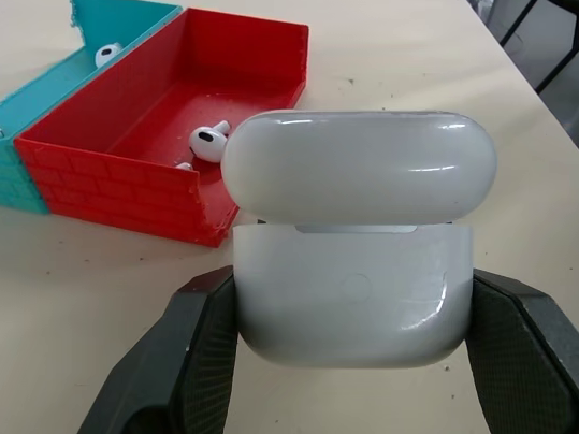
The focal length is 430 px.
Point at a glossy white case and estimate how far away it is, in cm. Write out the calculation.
Pixel: (339, 295)
Edge pixels: (237, 295), (469, 295)
Apparent size = 469 - 237 = 232 px
Physical size ~ 4.9 cm
Distance = focal length * physical size / apparent size = 430 * 4.9 / 232 = 9.1 cm
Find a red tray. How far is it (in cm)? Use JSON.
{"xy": [101, 156], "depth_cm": 17.0}
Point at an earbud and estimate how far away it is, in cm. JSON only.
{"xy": [206, 140], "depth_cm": 23.9}
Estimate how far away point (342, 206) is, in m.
0.08
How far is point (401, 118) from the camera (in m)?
0.08
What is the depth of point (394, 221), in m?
0.09
